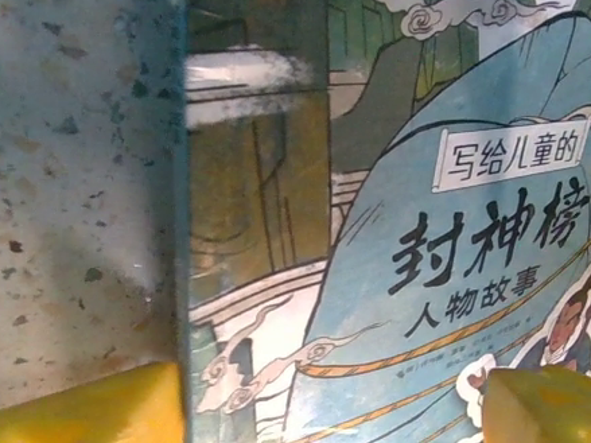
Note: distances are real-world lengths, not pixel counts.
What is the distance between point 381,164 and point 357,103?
14 mm

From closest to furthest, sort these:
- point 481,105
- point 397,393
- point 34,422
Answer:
point 34,422 < point 481,105 < point 397,393

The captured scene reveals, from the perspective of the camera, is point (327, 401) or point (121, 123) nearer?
point (121, 123)

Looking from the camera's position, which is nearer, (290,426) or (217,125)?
(217,125)

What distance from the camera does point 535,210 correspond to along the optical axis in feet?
0.441

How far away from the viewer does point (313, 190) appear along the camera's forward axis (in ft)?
0.317

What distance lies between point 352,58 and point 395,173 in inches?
1.02

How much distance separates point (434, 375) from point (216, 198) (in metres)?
0.087

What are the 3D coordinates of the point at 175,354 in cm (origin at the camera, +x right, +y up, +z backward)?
(-2.3, -2.6, -10.5)

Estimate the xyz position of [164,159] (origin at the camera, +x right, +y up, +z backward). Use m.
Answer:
(-0.021, 0.010, -0.088)

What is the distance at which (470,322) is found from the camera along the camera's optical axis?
5.54 inches

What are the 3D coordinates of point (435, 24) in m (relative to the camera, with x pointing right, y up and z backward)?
(0.026, 0.037, -0.095)

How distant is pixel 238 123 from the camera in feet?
0.275

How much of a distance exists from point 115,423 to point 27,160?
3.9 cm

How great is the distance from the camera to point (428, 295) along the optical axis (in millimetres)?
126

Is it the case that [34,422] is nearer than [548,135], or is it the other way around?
[34,422]

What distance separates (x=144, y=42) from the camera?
7.9 cm

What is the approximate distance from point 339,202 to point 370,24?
0.033 m

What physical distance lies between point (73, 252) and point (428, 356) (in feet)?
0.301

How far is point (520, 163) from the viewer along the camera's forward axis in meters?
0.123

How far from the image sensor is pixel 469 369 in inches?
5.90

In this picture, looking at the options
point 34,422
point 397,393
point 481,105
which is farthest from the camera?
point 397,393

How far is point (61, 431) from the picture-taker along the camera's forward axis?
0.243ft
